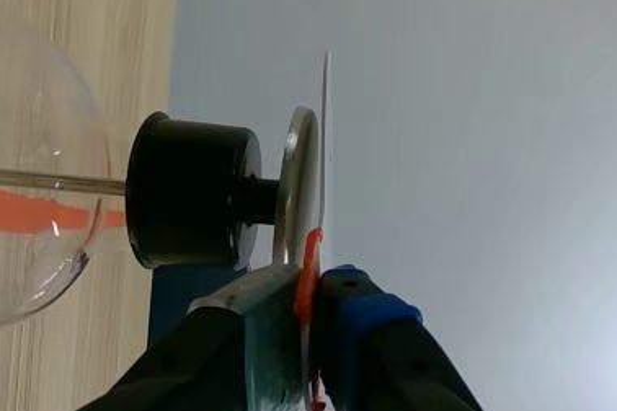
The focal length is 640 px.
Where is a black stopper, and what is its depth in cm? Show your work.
Location: (198, 198)
Edge pixels: (201, 124), (201, 265)
Size in pixels = 265 − 124 = 141 px
Physical size ≈ 3.4 cm
Distance = focal length × physical size ÷ size in pixels = 640 × 3.4 ÷ 141 = 15.4 cm
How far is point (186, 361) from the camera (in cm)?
9.0
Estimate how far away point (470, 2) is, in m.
1.028
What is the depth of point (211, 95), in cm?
117.9
